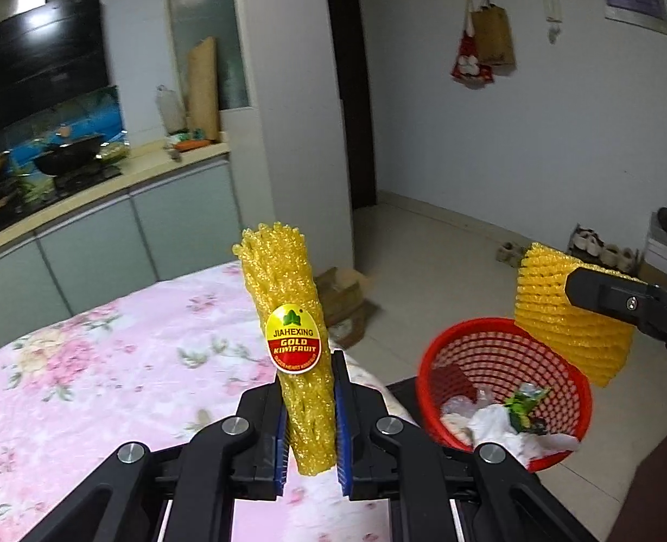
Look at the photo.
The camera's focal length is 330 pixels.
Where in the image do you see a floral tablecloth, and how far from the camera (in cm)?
(x=90, y=382), 29.9cm
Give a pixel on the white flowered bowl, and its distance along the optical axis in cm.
I don't see a white flowered bowl.
